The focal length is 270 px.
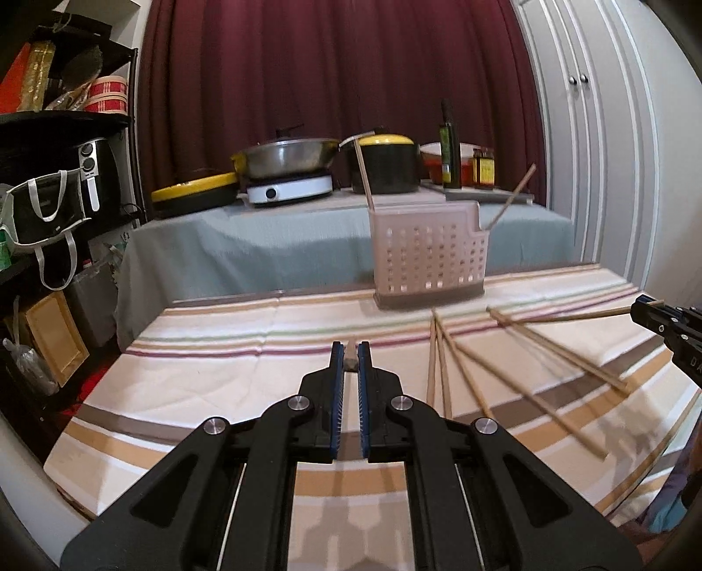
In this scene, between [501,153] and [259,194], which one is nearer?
[259,194]

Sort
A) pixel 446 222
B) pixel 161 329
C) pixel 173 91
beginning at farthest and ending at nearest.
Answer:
pixel 173 91 > pixel 161 329 > pixel 446 222

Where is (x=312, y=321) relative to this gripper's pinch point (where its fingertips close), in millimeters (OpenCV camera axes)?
(-58, 21, 269)

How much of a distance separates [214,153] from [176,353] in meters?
0.976

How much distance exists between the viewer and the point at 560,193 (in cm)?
87.9

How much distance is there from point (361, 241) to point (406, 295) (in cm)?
23.2

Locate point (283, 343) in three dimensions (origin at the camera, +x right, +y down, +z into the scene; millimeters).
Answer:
(-92, 80, 350)

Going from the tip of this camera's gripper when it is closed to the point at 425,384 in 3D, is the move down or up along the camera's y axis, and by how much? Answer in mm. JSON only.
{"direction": "down", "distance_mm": 69}

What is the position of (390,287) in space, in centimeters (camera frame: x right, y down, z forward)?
(5.9, 0.6, 40.3)

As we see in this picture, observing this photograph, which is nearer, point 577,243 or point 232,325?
point 232,325

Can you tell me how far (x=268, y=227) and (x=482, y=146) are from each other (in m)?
0.979

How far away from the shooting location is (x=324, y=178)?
71.3cm

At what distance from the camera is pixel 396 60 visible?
829mm

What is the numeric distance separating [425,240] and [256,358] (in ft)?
0.915

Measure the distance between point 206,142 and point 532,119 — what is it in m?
1.398

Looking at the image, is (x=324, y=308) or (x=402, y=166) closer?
(x=324, y=308)

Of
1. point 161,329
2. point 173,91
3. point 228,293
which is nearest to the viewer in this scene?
point 161,329

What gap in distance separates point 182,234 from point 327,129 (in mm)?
736

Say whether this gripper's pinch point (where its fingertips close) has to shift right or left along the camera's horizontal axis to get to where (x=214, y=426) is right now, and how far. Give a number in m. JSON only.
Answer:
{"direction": "left", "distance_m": 0.037}

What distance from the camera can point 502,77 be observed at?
0.735m

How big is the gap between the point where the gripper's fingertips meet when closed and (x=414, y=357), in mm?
191

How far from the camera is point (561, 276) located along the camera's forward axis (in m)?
0.443

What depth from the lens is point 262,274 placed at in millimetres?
610

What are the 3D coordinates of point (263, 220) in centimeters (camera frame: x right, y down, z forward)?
(-21.4, -15.4, 61.8)

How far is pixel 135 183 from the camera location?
754 millimetres

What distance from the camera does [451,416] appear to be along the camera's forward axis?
0.681ft

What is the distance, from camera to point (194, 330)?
38.9 centimetres
